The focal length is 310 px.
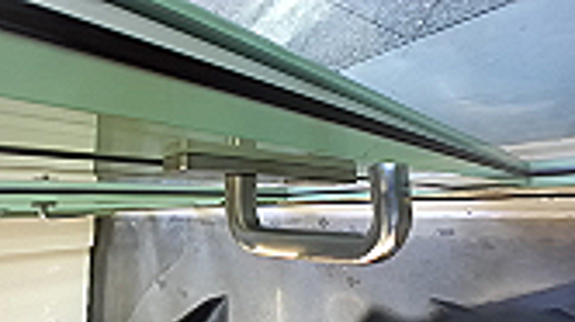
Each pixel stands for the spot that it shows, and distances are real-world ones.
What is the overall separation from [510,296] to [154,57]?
4.017 feet

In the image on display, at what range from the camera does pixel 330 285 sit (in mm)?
1451

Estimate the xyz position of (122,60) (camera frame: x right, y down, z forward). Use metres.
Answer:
(-0.050, -0.030, 0.094)

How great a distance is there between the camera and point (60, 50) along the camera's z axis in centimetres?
8.3

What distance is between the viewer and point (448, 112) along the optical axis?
44.62 inches

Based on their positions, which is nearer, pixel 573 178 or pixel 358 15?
pixel 573 178

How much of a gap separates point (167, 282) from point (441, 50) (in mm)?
2577

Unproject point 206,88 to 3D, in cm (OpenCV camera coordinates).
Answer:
(-3.3, -3.0, 12.8)

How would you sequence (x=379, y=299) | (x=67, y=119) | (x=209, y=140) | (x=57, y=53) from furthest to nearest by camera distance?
(x=379, y=299) > (x=209, y=140) > (x=67, y=119) > (x=57, y=53)

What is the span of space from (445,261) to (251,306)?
117.5 centimetres

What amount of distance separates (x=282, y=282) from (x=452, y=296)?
0.86 m

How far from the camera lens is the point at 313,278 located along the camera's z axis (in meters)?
1.53

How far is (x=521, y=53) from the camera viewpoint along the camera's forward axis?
39.06 inches

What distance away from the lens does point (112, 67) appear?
9.4cm

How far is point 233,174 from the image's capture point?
0.23 metres

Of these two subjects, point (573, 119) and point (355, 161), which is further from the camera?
point (573, 119)

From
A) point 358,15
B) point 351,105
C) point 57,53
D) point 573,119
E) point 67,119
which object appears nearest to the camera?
point 57,53

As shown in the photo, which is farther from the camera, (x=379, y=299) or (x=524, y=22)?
(x=379, y=299)

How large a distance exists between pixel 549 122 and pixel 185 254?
2348 millimetres

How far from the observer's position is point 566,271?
2.910ft

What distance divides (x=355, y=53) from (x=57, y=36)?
1499 millimetres

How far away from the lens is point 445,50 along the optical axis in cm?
115.3

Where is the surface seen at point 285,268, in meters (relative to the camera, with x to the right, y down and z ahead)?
(-0.009, 0.573, 1.660)
